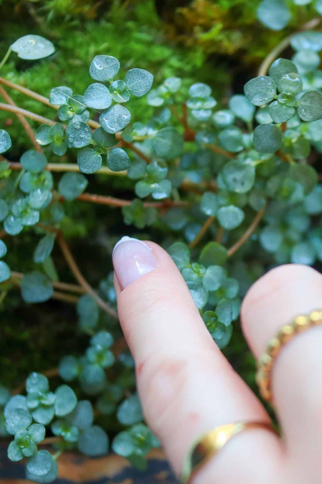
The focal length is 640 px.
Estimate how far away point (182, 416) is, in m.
0.126
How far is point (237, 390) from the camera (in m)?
0.128
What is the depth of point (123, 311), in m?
0.144
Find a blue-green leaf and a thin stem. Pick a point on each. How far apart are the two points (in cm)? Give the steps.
Blue-green leaf: at (33, 47), depth: about 15.8 cm
Thin stem: at (68, 168), depth: about 17.0 cm
Offset in the image plane: about 2.9 cm
Depth offset = 17.0 - 15.8 = 1.2 cm
Straight-line distance = sqrt(offset in the image plane^2 + depth offset^2) = sqrt(2.9^2 + 1.2^2) = 3.1 cm
